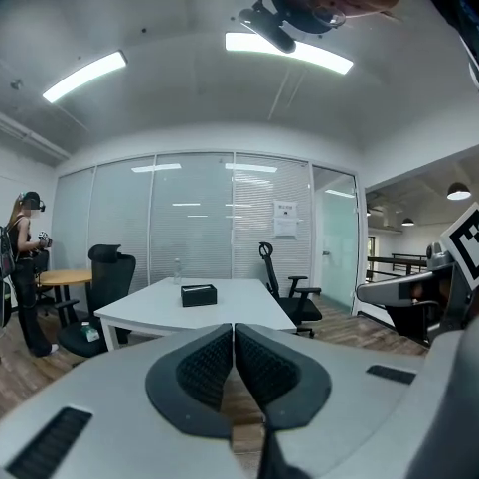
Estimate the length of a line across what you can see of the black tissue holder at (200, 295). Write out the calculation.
Actual span ≈ 20.4 cm
Edge pixels: (181, 296), (216, 294)
Span in the image = √((216 − 181)² + (296 − 294)²) = 35 px
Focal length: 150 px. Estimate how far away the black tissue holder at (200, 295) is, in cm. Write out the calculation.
Distance = focal length × actual span ÷ span in the image = 150 × 20.4 ÷ 35 = 87.4 cm
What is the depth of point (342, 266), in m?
2.001
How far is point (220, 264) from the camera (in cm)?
185.2
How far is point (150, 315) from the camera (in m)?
0.658
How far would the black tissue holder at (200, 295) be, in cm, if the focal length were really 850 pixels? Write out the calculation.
Distance = focal length × actual span ÷ span in the image = 850 × 20.4 ÷ 35 = 495.4 cm
